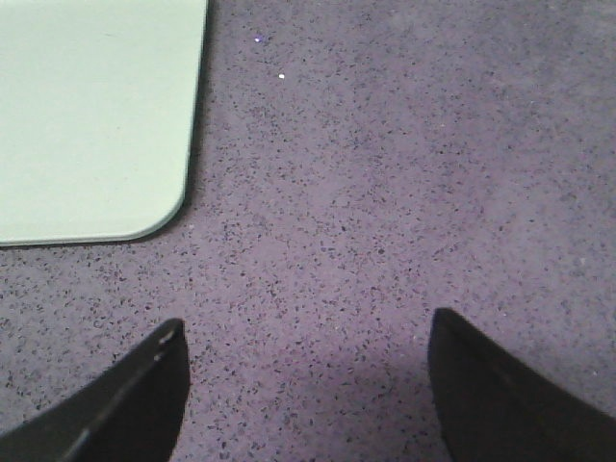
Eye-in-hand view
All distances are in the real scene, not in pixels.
The point at (461, 78) and the point at (328, 111) are 0.103 m apart.
Comparing the point at (332, 301) and the point at (384, 181), the smaller distance from the camera belongs to the point at (332, 301).
The depth at the point at (149, 346) is 0.097 m.
Of the point at (308, 380) and the point at (566, 420), the one sitting further away is the point at (308, 380).
The estimated depth of the point at (461, 78) from the camera is 0.355 m.
The camera is separated from the point at (328, 111) by 0.344 m.
